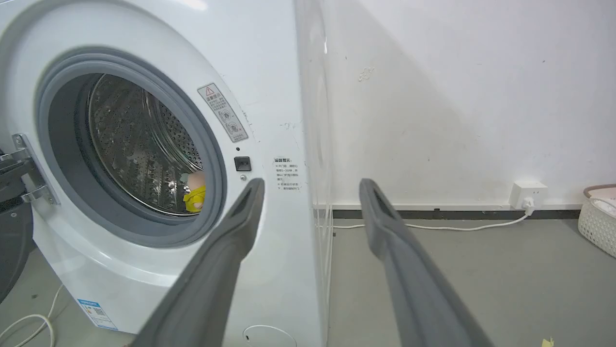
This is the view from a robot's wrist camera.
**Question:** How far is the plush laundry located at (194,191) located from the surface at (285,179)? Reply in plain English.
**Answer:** The plush laundry located at (194,191) and the surface at (285,179) sit about 368 mm from each other.

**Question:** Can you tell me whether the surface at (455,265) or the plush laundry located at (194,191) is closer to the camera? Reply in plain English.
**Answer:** Checking the surface at (455,265) against the plush laundry located at (194,191), the one with less depth is the plush laundry located at (194,191).

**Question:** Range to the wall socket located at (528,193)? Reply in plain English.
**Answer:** From where the picture was taken, the wall socket located at (528,193) is about 796 mm away.

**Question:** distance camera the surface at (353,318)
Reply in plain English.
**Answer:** The distance between the camera and the surface at (353,318) comes out to 613 mm.

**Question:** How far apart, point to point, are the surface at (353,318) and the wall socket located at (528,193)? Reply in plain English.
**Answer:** The distance from the surface at (353,318) to the wall socket located at (528,193) is 733 mm.

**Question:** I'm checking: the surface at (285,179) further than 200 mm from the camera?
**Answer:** Yes

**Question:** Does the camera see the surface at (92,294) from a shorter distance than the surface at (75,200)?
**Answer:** No

